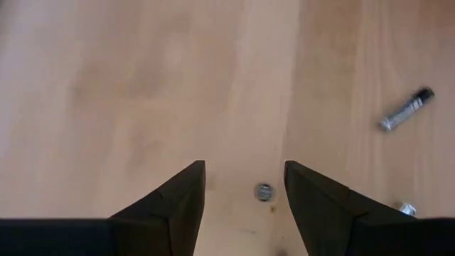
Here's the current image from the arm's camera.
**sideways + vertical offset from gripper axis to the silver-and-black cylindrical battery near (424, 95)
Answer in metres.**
0.133 metres to the right / 0.022 metres up.

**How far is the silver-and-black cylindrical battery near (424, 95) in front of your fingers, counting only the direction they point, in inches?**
2.8 inches.

